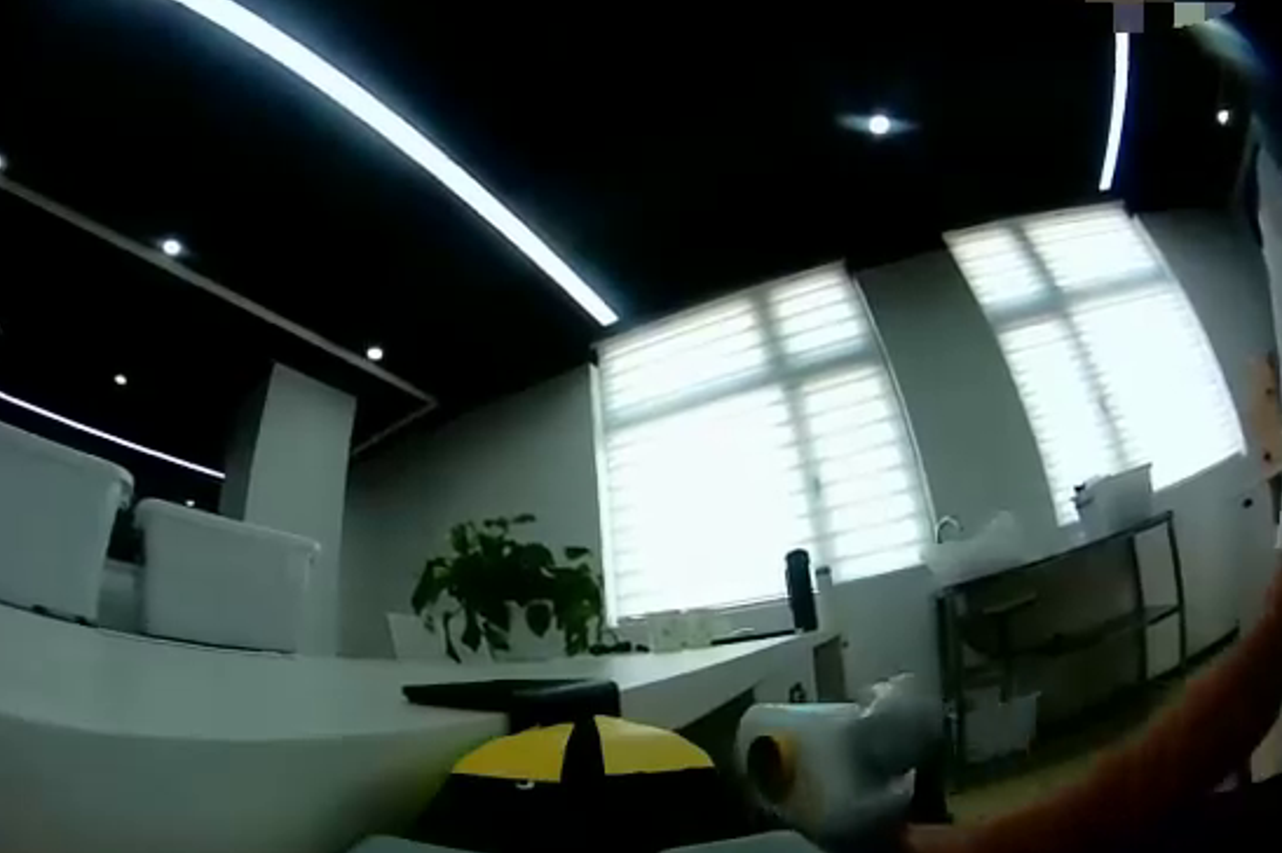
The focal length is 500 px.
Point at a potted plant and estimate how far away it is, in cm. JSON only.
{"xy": [502, 584], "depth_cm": 105.2}
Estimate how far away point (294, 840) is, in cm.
5.5
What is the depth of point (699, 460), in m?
2.950
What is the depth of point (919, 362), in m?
2.283
